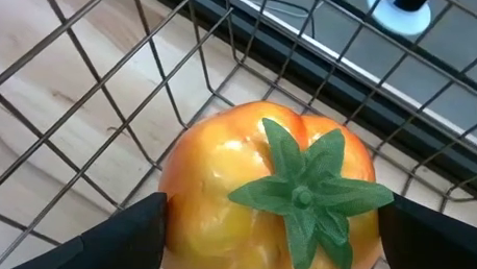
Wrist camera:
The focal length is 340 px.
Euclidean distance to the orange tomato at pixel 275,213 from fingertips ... 15 millimeters
